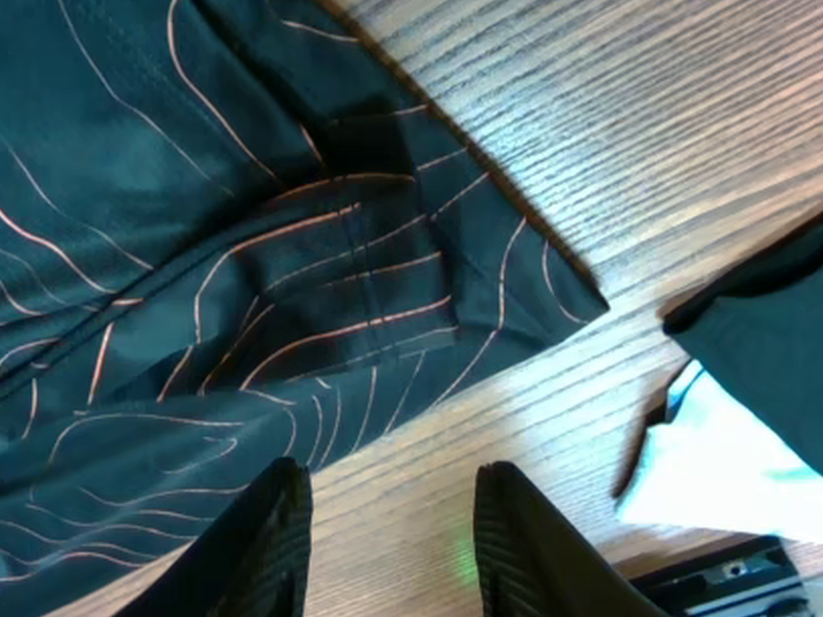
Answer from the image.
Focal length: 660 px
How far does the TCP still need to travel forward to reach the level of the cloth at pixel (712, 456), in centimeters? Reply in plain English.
The remaining forward travel before the fingers are even with the cloth at pixel (712, 456) is 12 cm.
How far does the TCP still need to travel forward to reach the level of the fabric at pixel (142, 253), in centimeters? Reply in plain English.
The remaining forward travel before the fingers are even with the fabric at pixel (142, 253) is 8 cm.
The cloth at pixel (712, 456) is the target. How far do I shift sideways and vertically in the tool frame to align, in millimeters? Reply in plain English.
The alignment correction needed for the cloth at pixel (712, 456) in the gripper's frame is 119 mm right and 97 mm down.
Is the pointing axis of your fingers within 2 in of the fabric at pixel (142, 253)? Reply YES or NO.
NO
